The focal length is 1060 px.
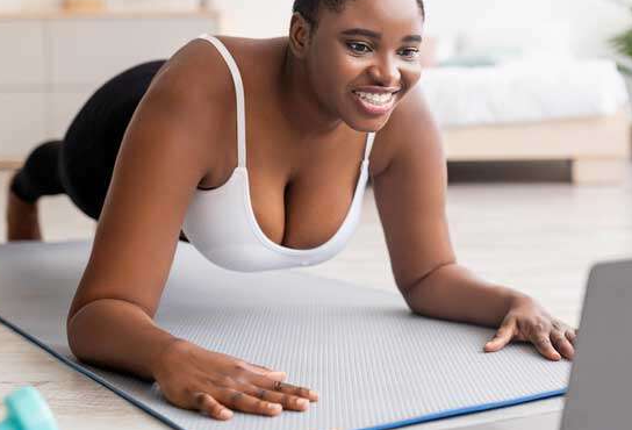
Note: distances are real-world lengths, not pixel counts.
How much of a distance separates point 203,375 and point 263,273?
1105 mm

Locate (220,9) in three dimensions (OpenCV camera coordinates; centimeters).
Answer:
(-59, -125, 651)

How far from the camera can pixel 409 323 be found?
1769 millimetres

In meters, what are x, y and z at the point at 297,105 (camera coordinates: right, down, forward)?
(-0.03, -0.16, 1.58)

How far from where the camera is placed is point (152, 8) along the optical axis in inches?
264

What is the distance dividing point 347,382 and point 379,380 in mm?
44

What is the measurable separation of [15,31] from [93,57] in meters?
0.48

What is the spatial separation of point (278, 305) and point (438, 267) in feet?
1.18

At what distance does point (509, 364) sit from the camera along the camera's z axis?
1480 millimetres

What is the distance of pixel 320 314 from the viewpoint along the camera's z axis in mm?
1891

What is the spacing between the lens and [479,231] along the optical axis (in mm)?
3225

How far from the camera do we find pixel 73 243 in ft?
9.31

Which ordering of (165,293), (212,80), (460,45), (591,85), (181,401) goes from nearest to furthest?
1. (181,401)
2. (212,80)
3. (165,293)
4. (591,85)
5. (460,45)

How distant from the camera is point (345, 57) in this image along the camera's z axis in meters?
1.40

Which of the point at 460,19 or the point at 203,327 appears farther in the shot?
the point at 460,19

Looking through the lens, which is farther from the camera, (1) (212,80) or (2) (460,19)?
(2) (460,19)

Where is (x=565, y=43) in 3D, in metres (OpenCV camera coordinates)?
(1.47, -1.01, 6.28)

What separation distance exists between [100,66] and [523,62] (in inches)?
98.7

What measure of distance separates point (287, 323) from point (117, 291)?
441 millimetres

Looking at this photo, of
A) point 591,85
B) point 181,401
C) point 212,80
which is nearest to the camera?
point 181,401

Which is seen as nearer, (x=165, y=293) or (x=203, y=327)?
(x=203, y=327)

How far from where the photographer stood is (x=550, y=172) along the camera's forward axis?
18.5 ft

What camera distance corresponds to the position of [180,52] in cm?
162
